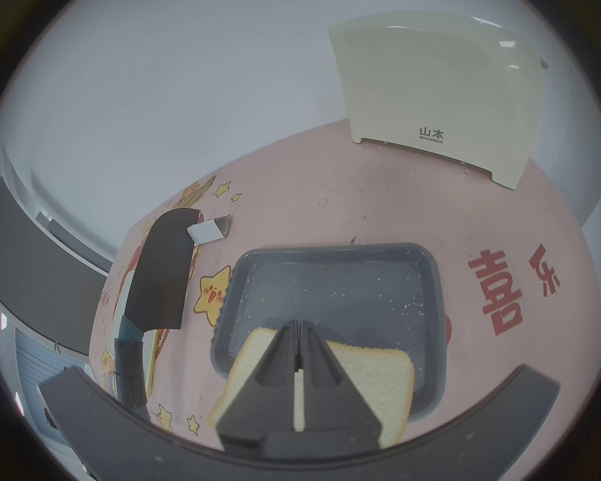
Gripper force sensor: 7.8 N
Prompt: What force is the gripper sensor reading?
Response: 7.8 N

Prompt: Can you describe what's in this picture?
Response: A black gripper reaches over slices of white bread on a grey tray, with a pale green toaster and a dark-bladed knife or cleaver nearby on a pink table with red characters and cartoon stars.

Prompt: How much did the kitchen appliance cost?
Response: The photo doesn't show its price, so I can't tell.

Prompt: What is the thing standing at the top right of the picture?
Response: It looks like a pale green toaster.

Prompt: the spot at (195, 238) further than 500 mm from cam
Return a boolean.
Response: False

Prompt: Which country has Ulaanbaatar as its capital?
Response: Mongolia

